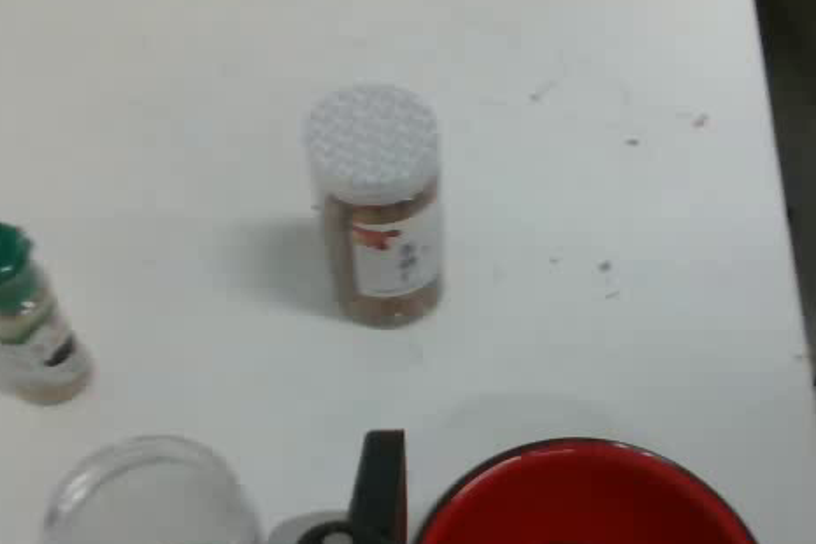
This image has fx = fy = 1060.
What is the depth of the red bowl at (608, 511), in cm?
44.2
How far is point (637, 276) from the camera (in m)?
0.59
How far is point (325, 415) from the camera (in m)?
0.54
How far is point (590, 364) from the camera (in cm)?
56.1
